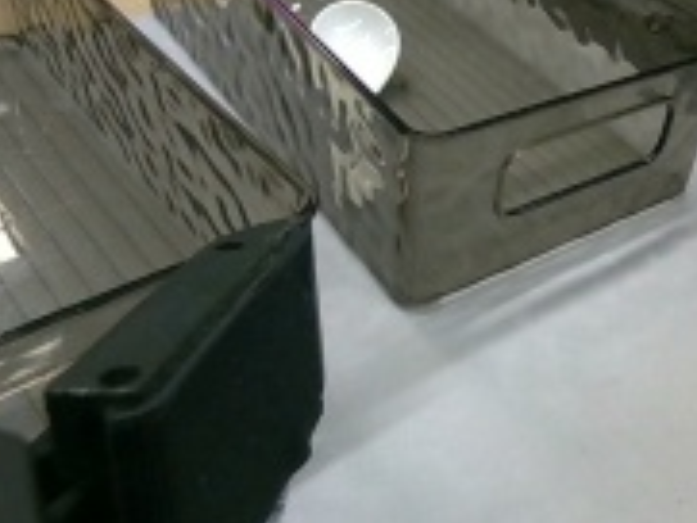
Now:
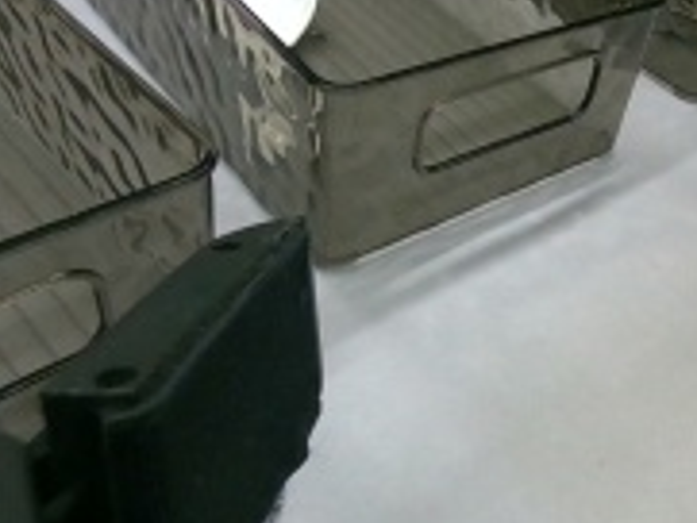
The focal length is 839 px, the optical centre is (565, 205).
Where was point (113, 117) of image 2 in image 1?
[220, 166]
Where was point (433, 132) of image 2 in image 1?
[512, 177]
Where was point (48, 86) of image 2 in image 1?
[159, 136]
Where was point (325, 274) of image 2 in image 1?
[407, 313]
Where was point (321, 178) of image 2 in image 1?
[407, 222]
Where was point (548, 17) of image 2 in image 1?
[620, 63]
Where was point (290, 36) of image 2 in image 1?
[376, 86]
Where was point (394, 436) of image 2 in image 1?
[477, 471]
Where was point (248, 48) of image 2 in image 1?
[340, 98]
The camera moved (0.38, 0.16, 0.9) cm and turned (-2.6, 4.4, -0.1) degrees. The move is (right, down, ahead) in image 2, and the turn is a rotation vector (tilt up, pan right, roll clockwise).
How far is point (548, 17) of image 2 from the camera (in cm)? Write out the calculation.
Same point in image 1: (620, 63)
Lens distortion: small
With the camera's turn undone = (620, 63) rotated by (2.6, -4.4, 0.1) degrees = (556, 24)
Parallax in x = 556 - 548 = 8 px, too small to triangulate
Depth by eye: about 38.8 cm
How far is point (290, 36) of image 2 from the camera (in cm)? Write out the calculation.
Same point in image 1: (376, 86)
Lens distortion: small
With the camera's turn undone = (376, 86) rotated by (2.6, -4.4, 0.1) degrees = (305, 44)
Parallax in x = 305 - 290 = 15 px
Pixels from centre = 305 - 565 = -260 px
Depth = (focal length * move right - pixels from centre * move ahead) / parallax = (839 * 0.38 - (-260) * 0.9) / 15 = (318.82 - (-234)) / 15 = 552.82 / 15 = 36.9 cm
